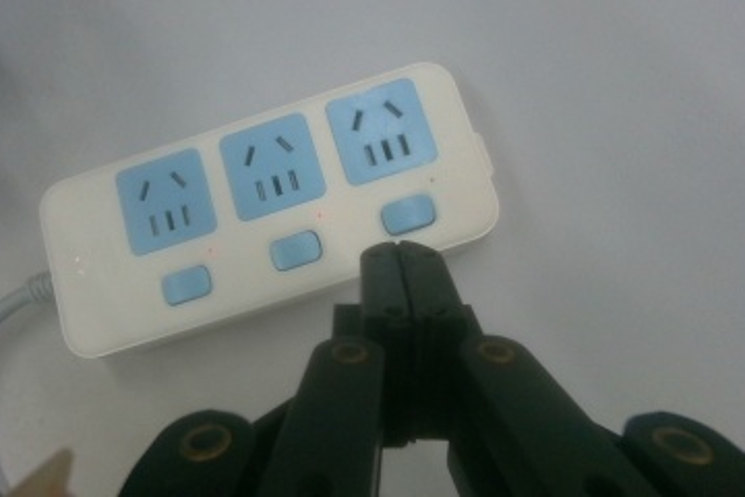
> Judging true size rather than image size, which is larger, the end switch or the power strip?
power strip
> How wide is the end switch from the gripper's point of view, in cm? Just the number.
1.2
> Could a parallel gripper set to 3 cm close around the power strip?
no
